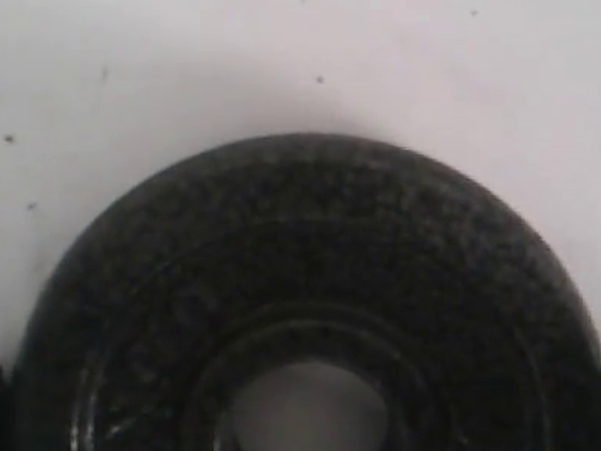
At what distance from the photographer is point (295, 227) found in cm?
10.0

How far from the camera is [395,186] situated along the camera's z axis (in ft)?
0.326

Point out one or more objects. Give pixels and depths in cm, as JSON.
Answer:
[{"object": "black plate", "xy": [308, 268], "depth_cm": 10.2}]

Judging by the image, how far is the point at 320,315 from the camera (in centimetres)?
10.3

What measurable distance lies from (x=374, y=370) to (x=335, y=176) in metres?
0.028

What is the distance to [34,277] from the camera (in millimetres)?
112

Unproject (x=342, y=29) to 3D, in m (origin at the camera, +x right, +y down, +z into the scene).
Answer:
(0.006, -0.027, 0.104)

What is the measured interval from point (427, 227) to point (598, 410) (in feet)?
0.120

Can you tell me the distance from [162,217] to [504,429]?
0.184ft

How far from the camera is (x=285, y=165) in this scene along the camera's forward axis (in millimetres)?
99

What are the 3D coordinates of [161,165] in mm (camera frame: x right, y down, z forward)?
(-20, -9, 109)

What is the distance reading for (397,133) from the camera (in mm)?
107

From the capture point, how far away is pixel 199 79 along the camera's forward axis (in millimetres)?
105

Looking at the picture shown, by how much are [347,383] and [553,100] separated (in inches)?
2.06

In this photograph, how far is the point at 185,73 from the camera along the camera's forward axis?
0.105 m
